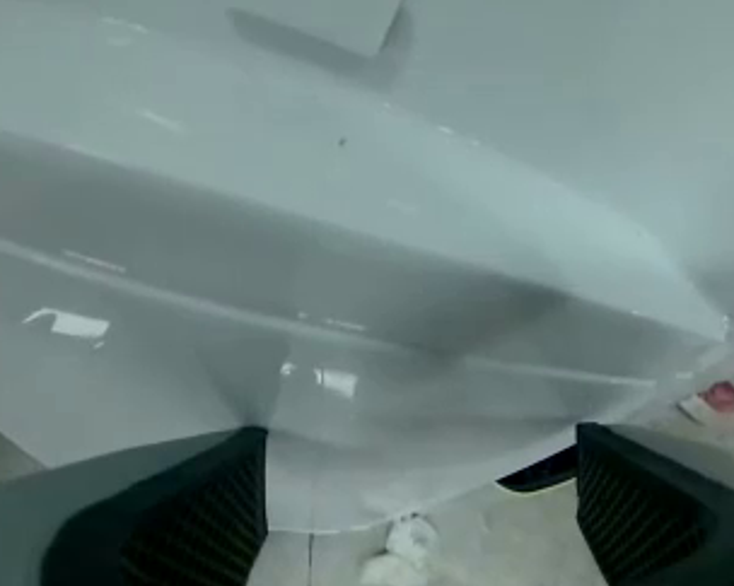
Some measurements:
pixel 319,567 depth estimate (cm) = 35
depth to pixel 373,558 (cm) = 36
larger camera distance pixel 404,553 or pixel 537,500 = pixel 537,500
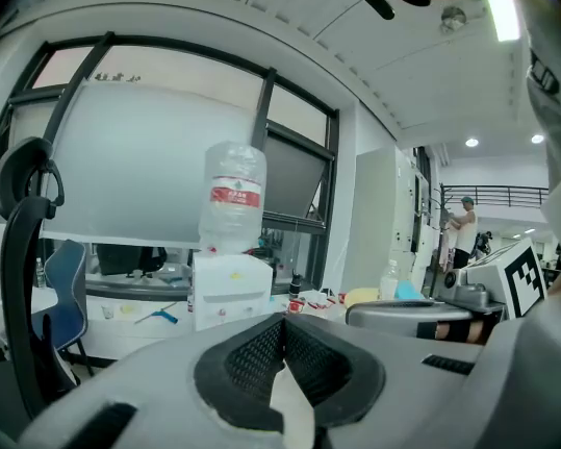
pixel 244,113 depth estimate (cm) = 118
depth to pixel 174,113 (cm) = 92
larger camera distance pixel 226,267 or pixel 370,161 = pixel 370,161
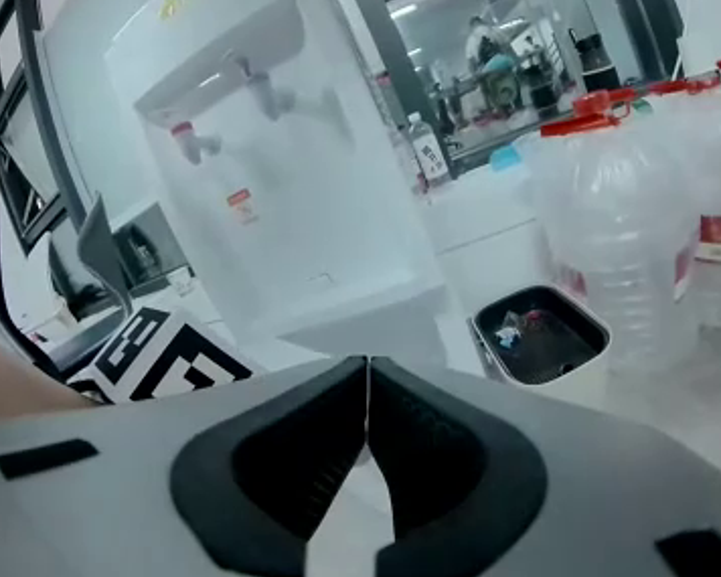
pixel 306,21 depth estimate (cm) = 22
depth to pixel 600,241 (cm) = 39
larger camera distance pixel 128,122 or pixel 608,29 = pixel 608,29
